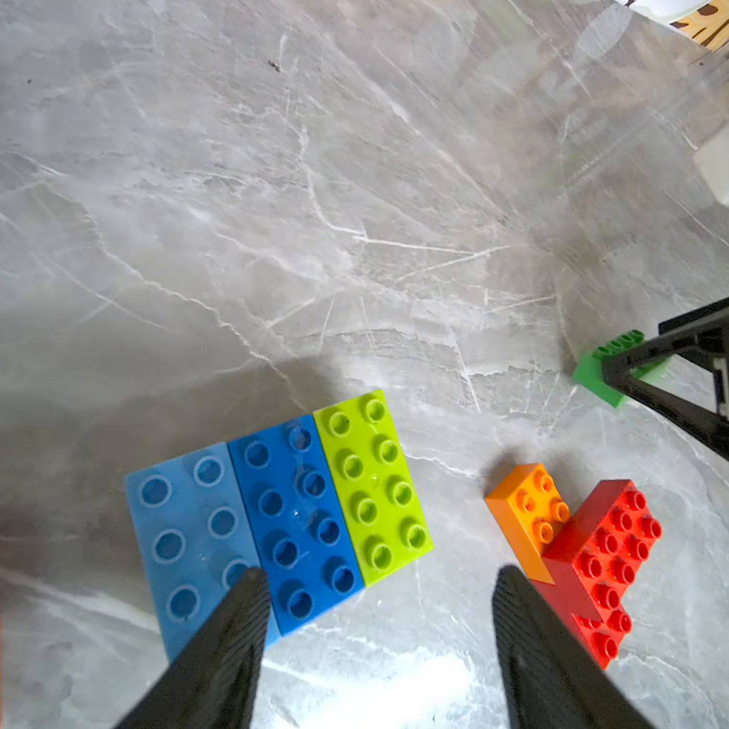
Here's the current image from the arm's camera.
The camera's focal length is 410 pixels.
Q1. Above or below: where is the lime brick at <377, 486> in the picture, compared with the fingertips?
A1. above

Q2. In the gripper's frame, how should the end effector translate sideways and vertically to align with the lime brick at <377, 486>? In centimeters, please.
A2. 0.1 cm to the left; 2.6 cm down

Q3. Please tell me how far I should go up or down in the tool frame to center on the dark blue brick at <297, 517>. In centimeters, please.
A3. 2.4 cm down

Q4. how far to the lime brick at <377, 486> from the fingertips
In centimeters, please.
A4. 6.5 cm

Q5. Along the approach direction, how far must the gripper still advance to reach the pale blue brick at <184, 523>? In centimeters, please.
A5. 3.1 cm

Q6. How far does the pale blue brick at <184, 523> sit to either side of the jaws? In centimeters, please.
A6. 6.2 cm to the left

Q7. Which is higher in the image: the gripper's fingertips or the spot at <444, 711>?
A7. the gripper's fingertips

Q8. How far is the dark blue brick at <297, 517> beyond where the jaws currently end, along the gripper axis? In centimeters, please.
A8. 4.3 cm

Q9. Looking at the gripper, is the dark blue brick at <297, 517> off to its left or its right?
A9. left

